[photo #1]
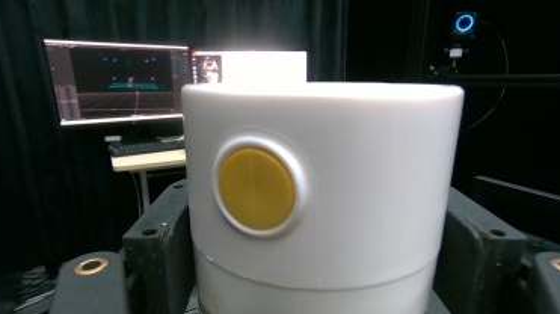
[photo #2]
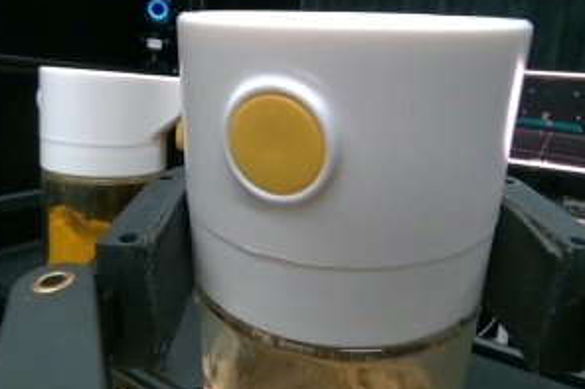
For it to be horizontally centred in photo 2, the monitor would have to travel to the left.
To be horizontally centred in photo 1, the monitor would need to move right.
